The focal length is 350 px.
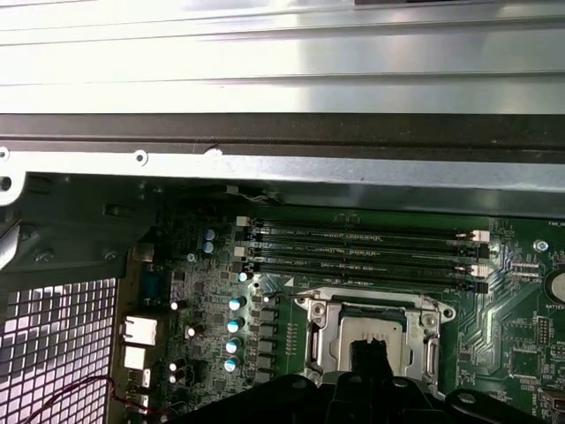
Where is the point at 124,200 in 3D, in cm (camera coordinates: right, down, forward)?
(-8.1, -0.9, 18.0)

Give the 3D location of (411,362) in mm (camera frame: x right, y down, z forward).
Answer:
(80, 88, 212)

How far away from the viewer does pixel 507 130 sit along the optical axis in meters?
0.082

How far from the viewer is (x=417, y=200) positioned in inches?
7.44

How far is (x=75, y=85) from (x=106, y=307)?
0.664 ft

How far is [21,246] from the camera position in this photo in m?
0.128

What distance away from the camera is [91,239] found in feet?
0.560

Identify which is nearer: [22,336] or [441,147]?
[441,147]

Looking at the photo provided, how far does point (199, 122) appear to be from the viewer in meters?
0.098

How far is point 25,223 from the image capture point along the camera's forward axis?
0.128 metres

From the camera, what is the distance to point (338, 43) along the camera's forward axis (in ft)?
0.851

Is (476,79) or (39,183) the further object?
(476,79)

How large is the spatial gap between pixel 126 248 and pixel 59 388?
79 millimetres

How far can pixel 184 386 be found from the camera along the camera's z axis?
0.792ft

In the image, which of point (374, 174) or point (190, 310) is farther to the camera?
point (190, 310)

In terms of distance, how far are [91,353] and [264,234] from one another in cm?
12.6

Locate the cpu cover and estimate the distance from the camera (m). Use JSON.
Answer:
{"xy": [318, 335], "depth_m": 0.226}

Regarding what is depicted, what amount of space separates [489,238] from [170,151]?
20.0cm
